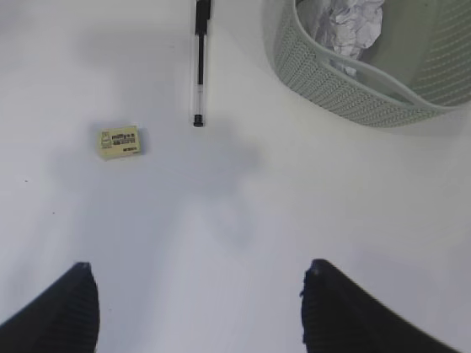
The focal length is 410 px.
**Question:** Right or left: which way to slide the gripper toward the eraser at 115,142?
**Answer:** Left

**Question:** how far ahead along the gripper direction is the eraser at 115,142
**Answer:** Around 21.6 cm

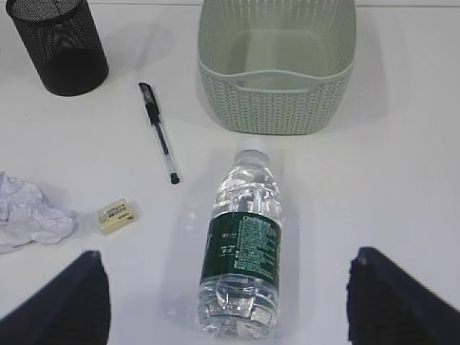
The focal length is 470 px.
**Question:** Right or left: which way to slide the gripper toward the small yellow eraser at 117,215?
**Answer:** Left

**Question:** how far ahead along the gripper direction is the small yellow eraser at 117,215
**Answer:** Around 27.4 cm

